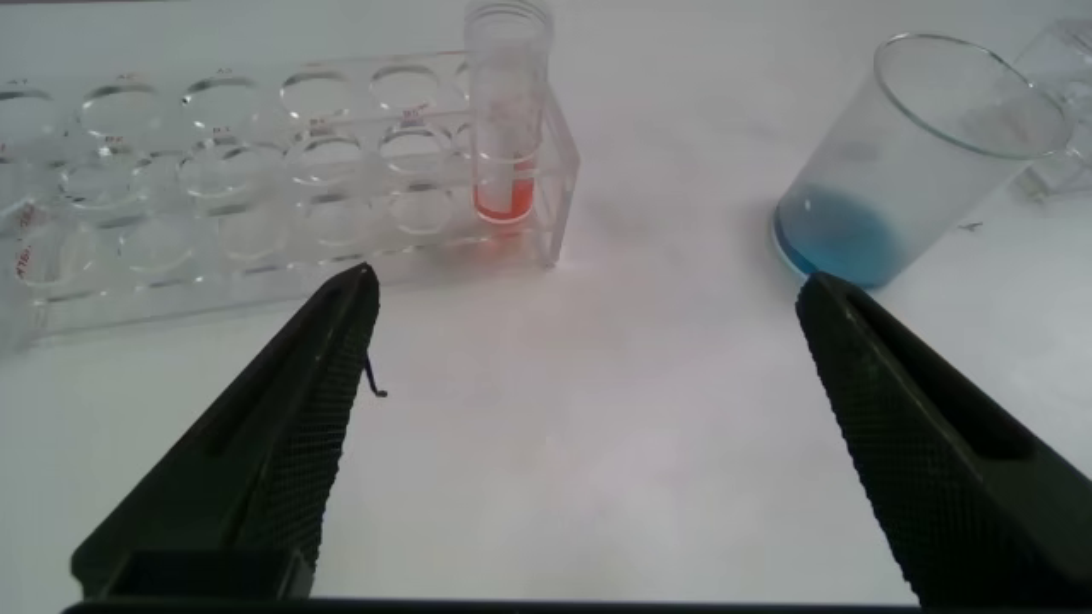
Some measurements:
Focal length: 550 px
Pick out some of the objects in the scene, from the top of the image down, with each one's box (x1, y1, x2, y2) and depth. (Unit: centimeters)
1. clear plastic test tube: [464, 0, 553, 223], 18.4 cm
2. glass with blue liquid: [771, 34, 1072, 288], 24.8 cm
3. clear plastic object: [0, 51, 578, 355], 20.2 cm

